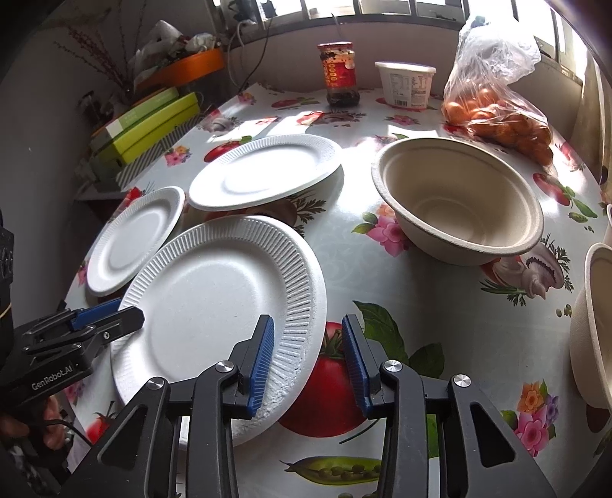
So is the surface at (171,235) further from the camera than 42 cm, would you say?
no
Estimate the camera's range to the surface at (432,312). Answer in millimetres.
125 mm
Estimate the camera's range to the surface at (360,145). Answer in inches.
10.2 in
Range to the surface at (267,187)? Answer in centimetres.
22.0 cm
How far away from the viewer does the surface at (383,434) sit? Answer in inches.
3.6 in
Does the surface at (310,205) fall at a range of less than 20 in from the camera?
yes
